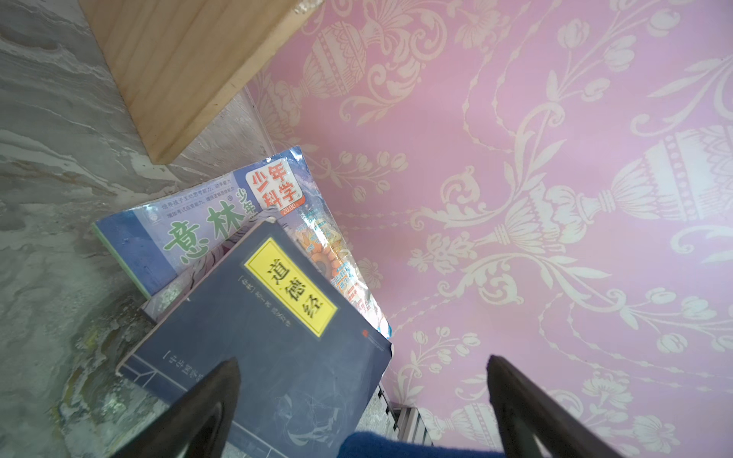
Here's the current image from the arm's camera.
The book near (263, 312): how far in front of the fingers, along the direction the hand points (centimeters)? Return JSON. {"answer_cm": 10}
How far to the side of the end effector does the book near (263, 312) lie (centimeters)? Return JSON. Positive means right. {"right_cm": -8}
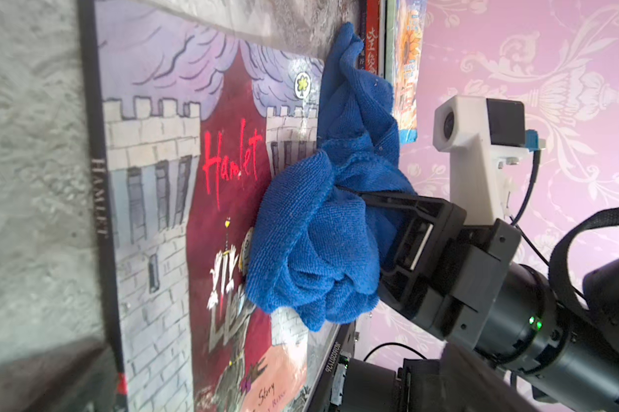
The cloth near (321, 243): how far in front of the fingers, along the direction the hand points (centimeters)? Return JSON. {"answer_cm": 7}
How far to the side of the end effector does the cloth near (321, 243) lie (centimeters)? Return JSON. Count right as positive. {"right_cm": 2}
